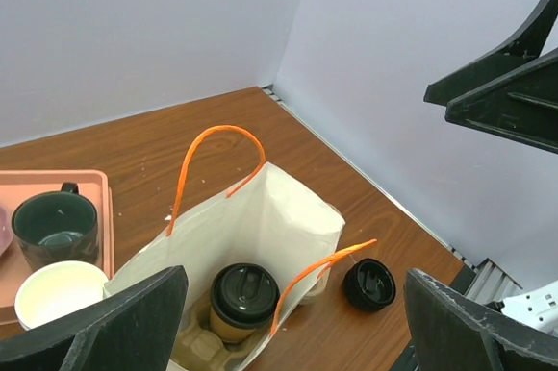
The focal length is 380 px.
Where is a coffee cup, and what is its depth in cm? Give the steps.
Position in the image: (244, 296)
Opposite edges: (244, 263), (244, 338)
Span in the image = 338 - 263 = 75 px
True span ≈ 9.5 cm
Distance from the camera = focal length * true span / span in the image = 380 * 9.5 / 75 = 48.1 cm
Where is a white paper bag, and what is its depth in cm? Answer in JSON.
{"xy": [270, 222], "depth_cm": 45.3}
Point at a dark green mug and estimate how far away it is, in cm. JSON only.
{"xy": [54, 224], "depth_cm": 49.9}
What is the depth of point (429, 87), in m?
0.31
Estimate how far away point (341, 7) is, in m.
0.87
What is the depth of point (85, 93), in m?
0.68
